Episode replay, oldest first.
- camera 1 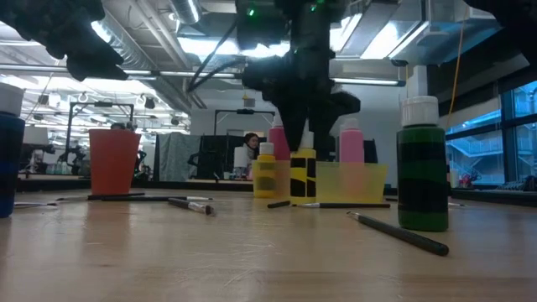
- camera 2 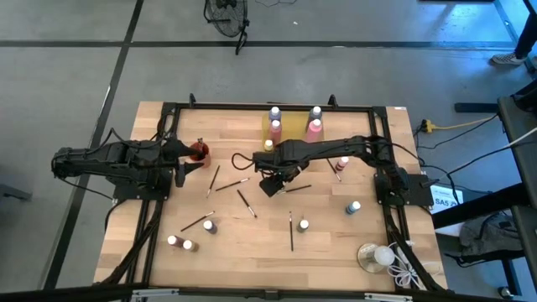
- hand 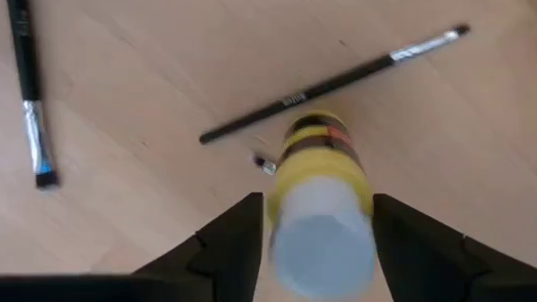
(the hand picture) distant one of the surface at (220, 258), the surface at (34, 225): the surface at (34, 225)
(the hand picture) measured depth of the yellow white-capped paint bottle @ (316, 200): 83mm
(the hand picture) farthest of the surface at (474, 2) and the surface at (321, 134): the surface at (474, 2)
